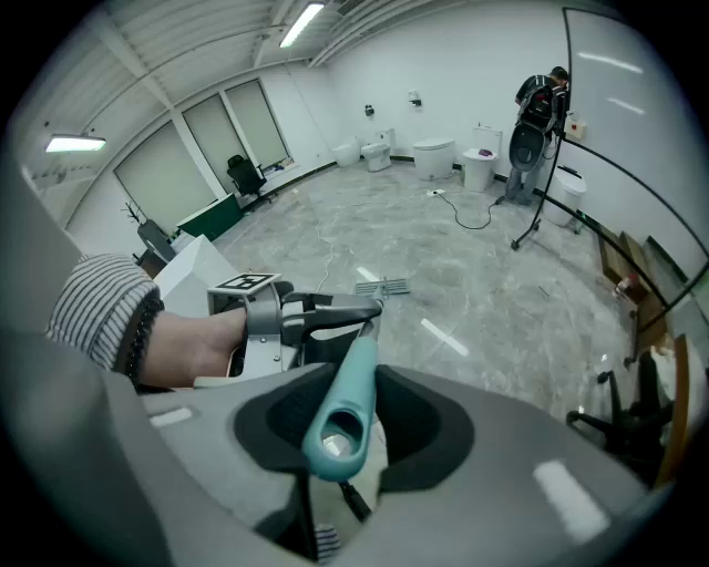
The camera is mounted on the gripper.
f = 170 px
As far as I can tell, the spot at (393, 258) is 1.19 m from the camera.
The range from the camera to the spot at (361, 278) is 1.14 m.
Measured from the camera, the spot at (479, 336) is 0.72 m away.
For the spot at (388, 163) versus the spot at (291, 248), closer to the camera is the spot at (291, 248).
From the spot at (393, 258) to the spot at (291, 248) it is 1.02 m.
The distance between the lens and the spot at (369, 150) is 2.37 m.
